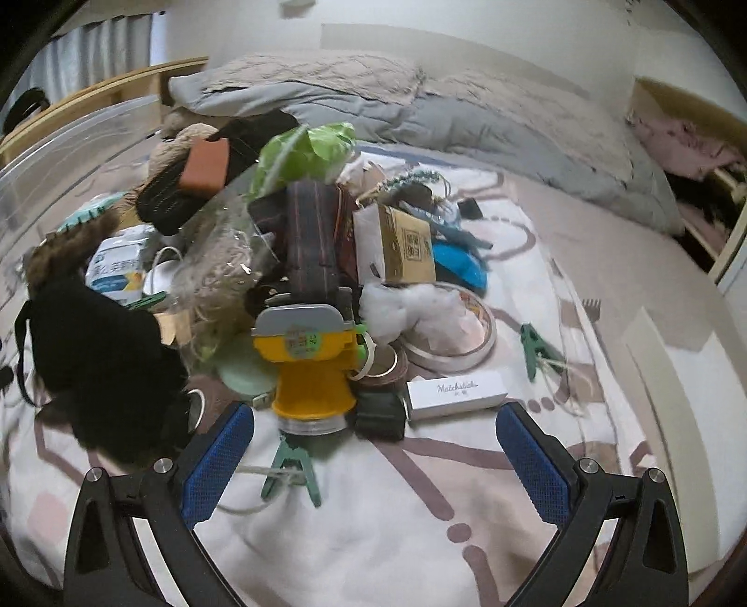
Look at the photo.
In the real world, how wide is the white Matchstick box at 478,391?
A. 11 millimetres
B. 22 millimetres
B
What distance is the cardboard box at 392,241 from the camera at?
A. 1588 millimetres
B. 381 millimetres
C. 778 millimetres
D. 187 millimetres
D
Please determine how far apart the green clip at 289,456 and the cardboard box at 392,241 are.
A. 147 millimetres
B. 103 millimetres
A
